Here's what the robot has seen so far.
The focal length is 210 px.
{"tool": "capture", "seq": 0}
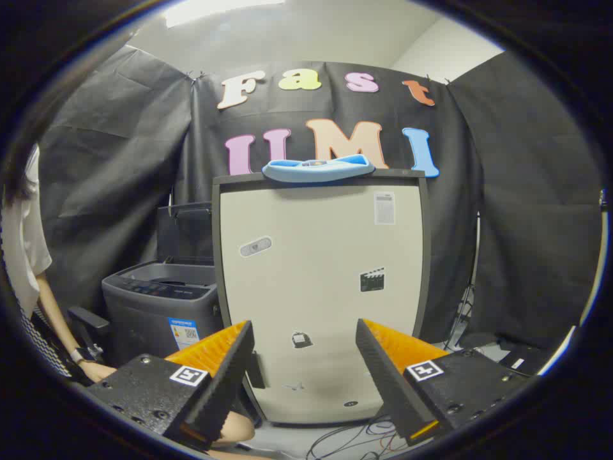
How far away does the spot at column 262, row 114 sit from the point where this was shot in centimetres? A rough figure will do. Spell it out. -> Eighty-three centimetres
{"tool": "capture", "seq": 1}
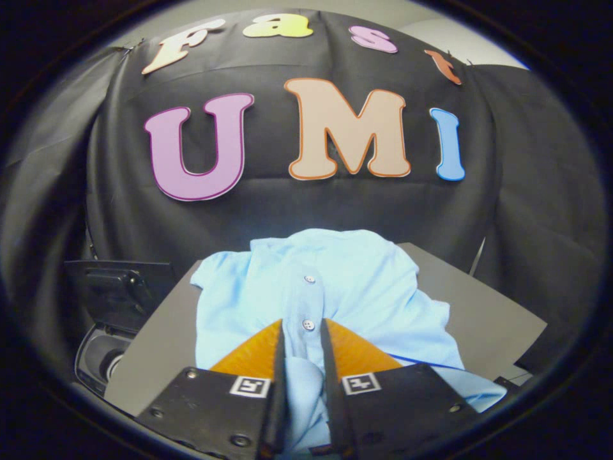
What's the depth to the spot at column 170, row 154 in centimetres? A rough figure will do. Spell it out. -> Forty-two centimetres
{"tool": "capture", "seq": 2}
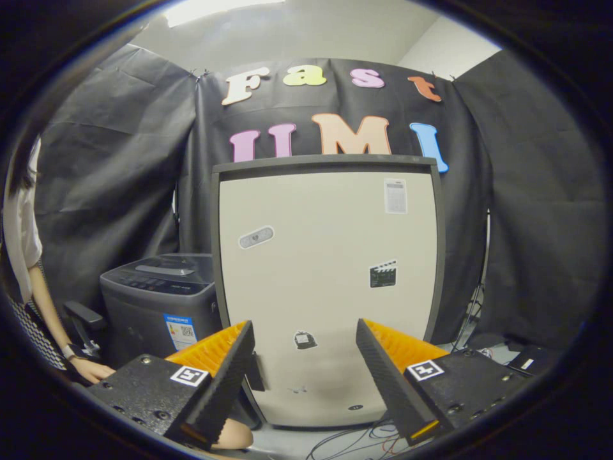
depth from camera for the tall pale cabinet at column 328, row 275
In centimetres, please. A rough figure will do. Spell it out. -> Twenty-one centimetres
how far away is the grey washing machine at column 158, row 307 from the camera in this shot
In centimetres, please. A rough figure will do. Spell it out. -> Twenty-four centimetres
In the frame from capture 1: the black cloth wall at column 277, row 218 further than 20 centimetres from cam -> Yes
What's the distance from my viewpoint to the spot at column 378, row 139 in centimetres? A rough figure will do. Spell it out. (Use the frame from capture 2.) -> Fifty-six centimetres
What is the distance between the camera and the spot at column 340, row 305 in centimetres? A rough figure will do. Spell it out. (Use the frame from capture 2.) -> Twenty-one centimetres
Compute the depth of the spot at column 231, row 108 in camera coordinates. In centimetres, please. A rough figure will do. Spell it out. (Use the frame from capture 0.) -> Eighty-three centimetres
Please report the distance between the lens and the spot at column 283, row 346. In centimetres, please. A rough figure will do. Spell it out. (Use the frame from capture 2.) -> Twenty-one centimetres
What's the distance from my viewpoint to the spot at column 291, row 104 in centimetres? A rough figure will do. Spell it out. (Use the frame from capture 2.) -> Fifty-eight centimetres
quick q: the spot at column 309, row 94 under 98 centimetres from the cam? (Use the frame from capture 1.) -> Yes
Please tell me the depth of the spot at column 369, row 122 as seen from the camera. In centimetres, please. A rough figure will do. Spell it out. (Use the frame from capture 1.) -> Forty-five centimetres
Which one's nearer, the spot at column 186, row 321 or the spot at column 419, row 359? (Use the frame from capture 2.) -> The spot at column 419, row 359
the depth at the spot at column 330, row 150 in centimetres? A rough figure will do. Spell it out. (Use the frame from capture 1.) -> Forty-seven centimetres
